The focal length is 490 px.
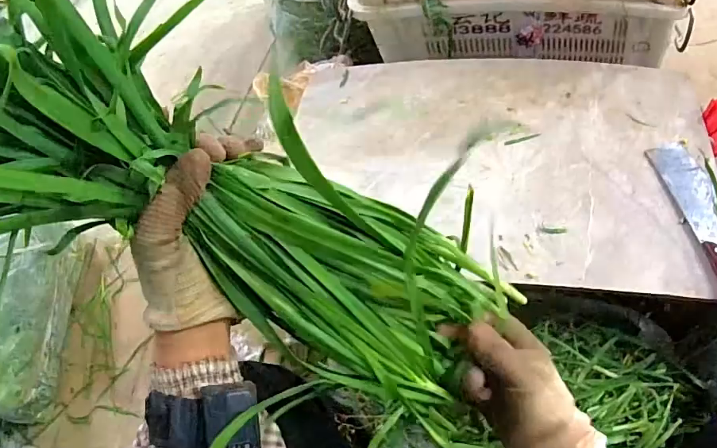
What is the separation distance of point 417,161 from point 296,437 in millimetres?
424

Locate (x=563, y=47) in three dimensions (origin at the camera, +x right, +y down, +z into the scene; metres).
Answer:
(0.406, -0.381, 0.898)

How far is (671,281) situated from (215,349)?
527 mm

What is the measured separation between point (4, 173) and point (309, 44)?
115.2 cm

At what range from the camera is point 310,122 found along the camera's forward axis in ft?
2.71

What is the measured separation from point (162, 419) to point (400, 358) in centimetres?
16.9

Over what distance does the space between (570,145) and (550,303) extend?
234mm

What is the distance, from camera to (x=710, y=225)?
0.53 m

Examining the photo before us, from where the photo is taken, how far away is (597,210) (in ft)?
1.94

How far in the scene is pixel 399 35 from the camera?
0.94m

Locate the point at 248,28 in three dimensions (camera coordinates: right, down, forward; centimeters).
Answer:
(-40.4, -74.6, 169.9)

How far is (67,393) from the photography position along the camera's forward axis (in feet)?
3.58

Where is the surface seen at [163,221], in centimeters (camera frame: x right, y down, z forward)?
(-10.6, -0.5, 25.2)

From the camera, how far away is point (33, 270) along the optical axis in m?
1.04

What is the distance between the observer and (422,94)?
794mm

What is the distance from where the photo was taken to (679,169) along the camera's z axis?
59.1 cm

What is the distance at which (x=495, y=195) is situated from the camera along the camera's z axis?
0.65 m
